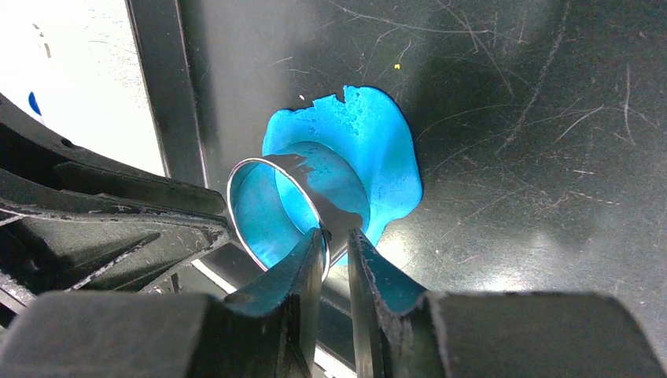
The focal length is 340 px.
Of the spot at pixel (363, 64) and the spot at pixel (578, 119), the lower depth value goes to the spot at pixel (578, 119).
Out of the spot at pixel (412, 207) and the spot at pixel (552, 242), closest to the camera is the spot at pixel (552, 242).
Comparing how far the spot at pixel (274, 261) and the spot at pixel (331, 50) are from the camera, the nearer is the spot at pixel (331, 50).
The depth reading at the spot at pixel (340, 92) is 16.0 centimeters.
